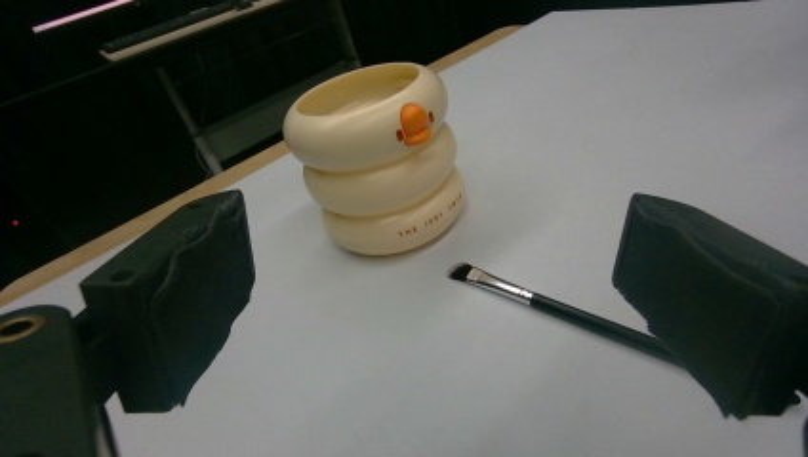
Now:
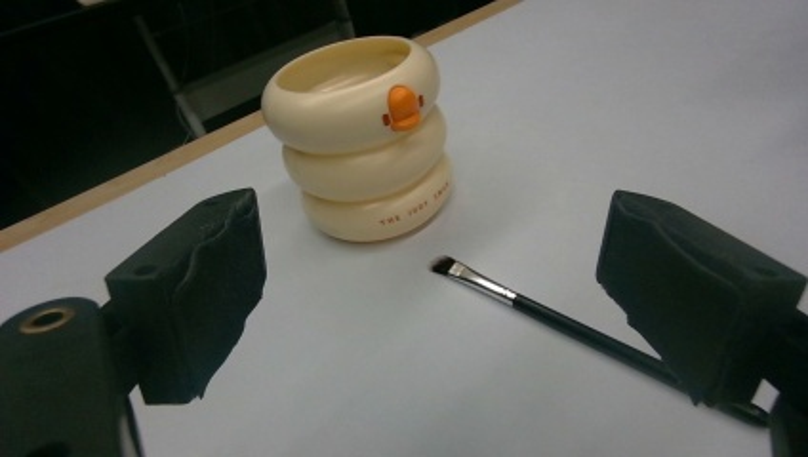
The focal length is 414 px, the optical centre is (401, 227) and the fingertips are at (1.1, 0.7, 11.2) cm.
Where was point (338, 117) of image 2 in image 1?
[354, 135]
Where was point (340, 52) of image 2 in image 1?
[354, 79]
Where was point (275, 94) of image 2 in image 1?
[296, 119]
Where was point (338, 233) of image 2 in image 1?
[358, 247]
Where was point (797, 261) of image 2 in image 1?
out of view
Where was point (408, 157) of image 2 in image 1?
[422, 170]
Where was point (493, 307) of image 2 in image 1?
[512, 307]
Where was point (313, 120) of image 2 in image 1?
[332, 140]
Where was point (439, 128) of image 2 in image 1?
[449, 143]
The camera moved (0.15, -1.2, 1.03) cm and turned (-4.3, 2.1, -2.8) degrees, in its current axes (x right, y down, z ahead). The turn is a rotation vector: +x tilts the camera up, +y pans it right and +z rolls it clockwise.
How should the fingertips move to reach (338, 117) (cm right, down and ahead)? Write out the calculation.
Match in image 1: (354, 135)
Lens distortion: small
Without the rotation = (354, 135) rotated by (4.3, -2.1, 2.8) degrees = (343, 99)
Shift in y = 99 - 117 = -18 px
Pixels from centre = 99 - 227 = -128 px
Depth = (focal length * move down - pixels from centre * move ahead) / shift = (414 * (-1.2) - (-128) * 1.03) / (-18) = (-496.8 - (-131.84)) / (-18) = -364.96 / (-18) = 20.3 cm
Right of the camera = (x - centre x) * depth / focal length = (338 - 401) * 20.3 / 414 = -3.1 cm
Down from the camera = (y - centre y) * depth / focal length = (117 - 227) * 20.3 / 414 = -5.4 cm
Offset = (right, down, depth) - fingertips = (-3.1, -5.4, 20.3) - (1.1, 0.7, 11.2) = (-4.2, -6.1, 9.1) cm
Between the fingers? no
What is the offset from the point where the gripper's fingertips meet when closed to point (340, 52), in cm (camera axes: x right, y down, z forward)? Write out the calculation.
Match in image 1: (354, 79)
Lens distortion: small, but the shift is too small to rely on once the turn is undone
Depth by eye: about 26.4 cm
Right of the camera = (x - centre x) * depth / focal length = (340 - 401) * 26.4 / 414 = -3.9 cm
Down from the camera = (y - centre y) * depth / focal length = (52 - 227) * 26.4 / 414 = -11.2 cm
Offset = (right, down, depth) - fingertips = (-3.9, -11.2, 26.4) - (1.1, 0.7, 11.2) = (-5.0, -11.9, 15.2) cm
Between the fingers? no
